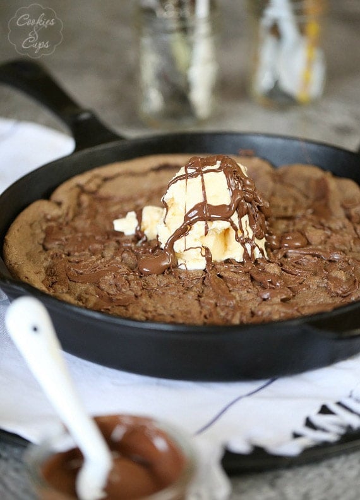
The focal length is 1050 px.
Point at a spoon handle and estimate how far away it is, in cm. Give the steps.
Location: (54, 375)
Edges: (15, 300), (105, 472)
Span in the image = sqrt((105 - 15)**2 + (472 - 300)**2) = 194 px
Actual span ~ 9.2 cm
Distance = focal length * actual span / span in the image = 1050 * 9.2 / 194 = 49.8 cm
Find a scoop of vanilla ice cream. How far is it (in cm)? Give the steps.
Location: (197, 231)
Edges: (114, 221), (264, 237)
Span in the image = sqrt((264 - 114)**2 + (237 - 221)**2) = 151 px
Actual span ~ 9.1 cm
Distance = focal length * actual span / span in the image = 1050 * 9.1 / 151 = 63.3 cm
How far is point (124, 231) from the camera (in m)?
0.677
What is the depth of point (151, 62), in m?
0.915
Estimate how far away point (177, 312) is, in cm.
59.4
